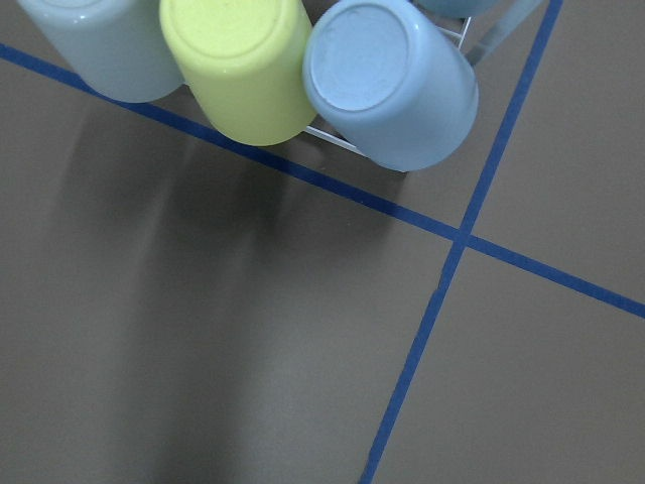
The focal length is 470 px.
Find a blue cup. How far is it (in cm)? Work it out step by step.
Position in the image: (388, 81)
Edges: (340, 133), (439, 30)
Apparent span = √((439 - 340)² + (133 - 30)²) = 143 px
Actual span ≈ 5.9 cm
Depth = focal length · actual span / apparent span = 470 · 5.9 / 143 = 19.4 cm
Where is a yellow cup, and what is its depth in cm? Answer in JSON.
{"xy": [242, 67], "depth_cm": 18.7}
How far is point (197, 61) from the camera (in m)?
0.19
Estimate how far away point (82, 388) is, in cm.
34.1
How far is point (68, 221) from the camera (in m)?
0.34
